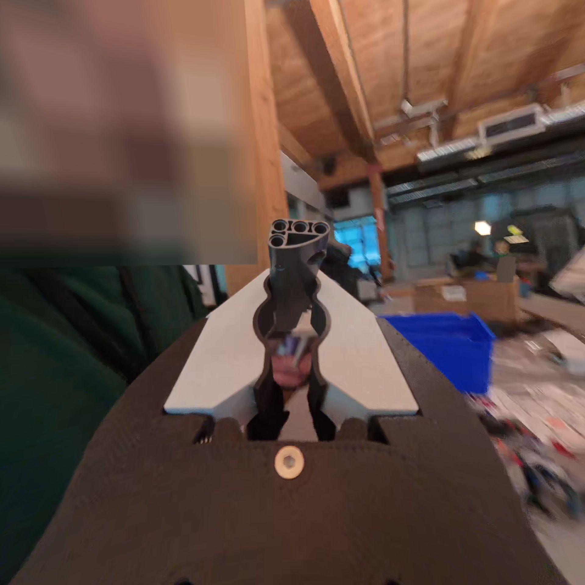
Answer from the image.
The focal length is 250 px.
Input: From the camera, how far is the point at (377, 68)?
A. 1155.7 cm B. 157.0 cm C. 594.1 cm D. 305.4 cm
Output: D.
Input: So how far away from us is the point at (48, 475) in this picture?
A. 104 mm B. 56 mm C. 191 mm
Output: C.
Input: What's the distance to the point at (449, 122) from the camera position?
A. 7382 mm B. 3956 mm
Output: B.
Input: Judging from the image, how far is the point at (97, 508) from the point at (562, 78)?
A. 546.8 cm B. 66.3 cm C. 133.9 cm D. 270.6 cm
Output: A.
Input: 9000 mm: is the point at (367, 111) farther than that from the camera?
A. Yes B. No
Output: B.
